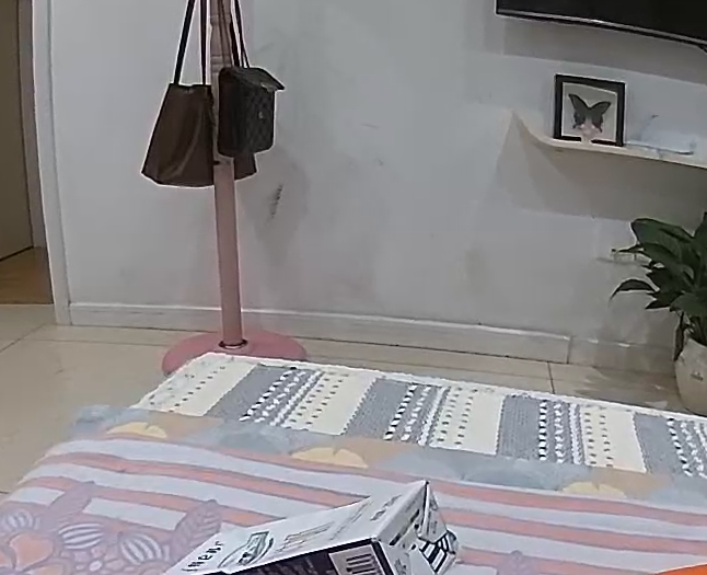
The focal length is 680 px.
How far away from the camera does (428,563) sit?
253 mm

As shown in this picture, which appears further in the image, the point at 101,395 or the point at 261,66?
the point at 261,66

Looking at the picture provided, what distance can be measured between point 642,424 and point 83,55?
1.85 metres

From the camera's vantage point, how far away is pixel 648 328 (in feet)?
5.65

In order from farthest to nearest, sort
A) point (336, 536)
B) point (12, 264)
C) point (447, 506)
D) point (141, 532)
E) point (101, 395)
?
point (12, 264), point (101, 395), point (447, 506), point (141, 532), point (336, 536)

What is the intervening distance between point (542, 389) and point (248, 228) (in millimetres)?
905

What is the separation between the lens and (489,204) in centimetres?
174.4

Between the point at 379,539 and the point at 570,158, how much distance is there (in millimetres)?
1598

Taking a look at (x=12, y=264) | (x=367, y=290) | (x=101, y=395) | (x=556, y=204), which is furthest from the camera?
(x=12, y=264)

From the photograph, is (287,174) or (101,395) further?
(287,174)

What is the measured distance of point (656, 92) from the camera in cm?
157.1

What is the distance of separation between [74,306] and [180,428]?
5.625 feet

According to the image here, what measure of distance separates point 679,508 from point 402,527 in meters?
0.29

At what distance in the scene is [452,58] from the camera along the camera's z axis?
1.67 m

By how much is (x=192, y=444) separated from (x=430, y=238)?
136.1 cm

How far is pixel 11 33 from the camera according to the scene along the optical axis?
121.74 inches

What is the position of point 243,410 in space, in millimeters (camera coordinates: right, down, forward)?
(-96, 105, 577)

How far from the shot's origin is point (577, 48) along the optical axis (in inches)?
62.58

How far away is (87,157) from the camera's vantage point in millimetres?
1928

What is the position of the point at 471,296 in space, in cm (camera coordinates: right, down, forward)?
(31.6, 1.8, 181.5)

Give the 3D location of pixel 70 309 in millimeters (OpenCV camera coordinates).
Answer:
(-917, 39, 2078)

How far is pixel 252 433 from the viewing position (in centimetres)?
52.2
